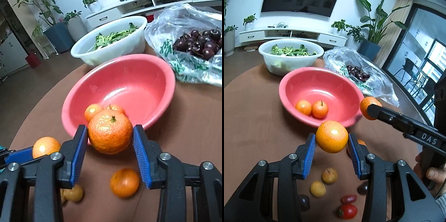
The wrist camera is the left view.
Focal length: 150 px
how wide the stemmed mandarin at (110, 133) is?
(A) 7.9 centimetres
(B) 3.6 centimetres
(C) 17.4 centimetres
B
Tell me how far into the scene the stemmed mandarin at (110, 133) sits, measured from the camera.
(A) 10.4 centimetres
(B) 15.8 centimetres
A
